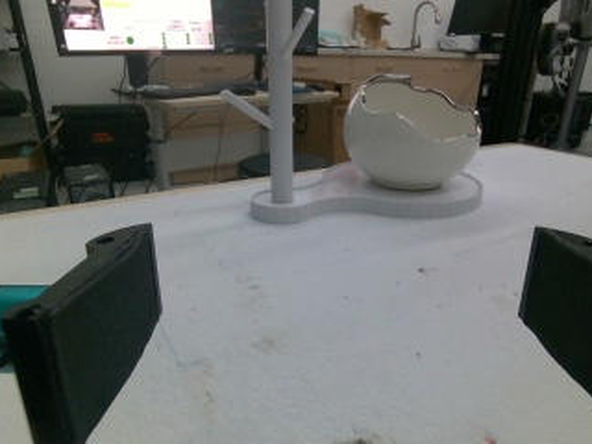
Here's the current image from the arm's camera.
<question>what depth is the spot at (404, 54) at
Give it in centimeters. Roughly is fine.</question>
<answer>276 centimeters</answer>
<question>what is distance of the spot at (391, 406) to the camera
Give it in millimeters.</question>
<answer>169 millimeters</answer>
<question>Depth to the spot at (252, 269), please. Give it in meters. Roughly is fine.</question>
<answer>0.28 meters</answer>
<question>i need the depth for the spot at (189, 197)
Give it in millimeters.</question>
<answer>418 millimeters</answer>
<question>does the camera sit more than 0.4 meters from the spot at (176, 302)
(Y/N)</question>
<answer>N</answer>
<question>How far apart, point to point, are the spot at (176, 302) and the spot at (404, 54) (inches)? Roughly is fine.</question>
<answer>115 inches</answer>
